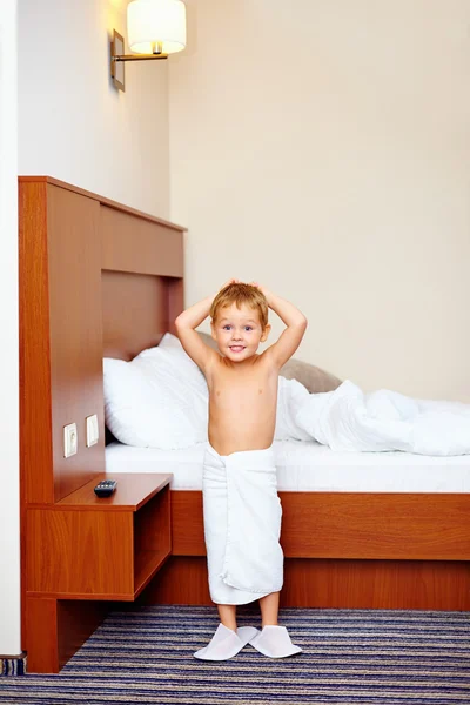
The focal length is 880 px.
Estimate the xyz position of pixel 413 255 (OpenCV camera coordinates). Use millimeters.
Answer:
(868, -472, 4289)

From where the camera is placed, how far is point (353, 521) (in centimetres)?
262

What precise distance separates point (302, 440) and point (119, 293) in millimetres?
862

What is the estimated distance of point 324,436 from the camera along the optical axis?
9.36 ft

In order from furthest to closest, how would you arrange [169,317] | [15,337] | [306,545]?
[169,317], [306,545], [15,337]

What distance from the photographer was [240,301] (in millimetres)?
2430

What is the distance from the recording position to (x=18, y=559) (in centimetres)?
227

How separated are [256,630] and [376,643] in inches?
13.5

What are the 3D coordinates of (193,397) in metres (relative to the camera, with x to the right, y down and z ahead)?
(-0.15, 0.16, 3.13)

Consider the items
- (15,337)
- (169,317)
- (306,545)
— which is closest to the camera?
(15,337)

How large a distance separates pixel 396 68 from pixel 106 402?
240cm

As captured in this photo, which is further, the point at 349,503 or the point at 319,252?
the point at 319,252

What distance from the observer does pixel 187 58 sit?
4.35 meters

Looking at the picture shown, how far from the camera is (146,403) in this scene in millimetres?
2893

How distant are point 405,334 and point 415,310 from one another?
12cm

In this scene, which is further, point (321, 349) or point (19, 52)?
point (321, 349)

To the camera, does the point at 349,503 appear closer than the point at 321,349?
Yes

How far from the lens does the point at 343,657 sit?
2.34m

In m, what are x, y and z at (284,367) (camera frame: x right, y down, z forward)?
(0.22, 0.06, 3.81)

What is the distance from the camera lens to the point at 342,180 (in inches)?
170

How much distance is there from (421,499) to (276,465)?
44cm

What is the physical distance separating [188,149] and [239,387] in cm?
219

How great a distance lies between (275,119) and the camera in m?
4.32
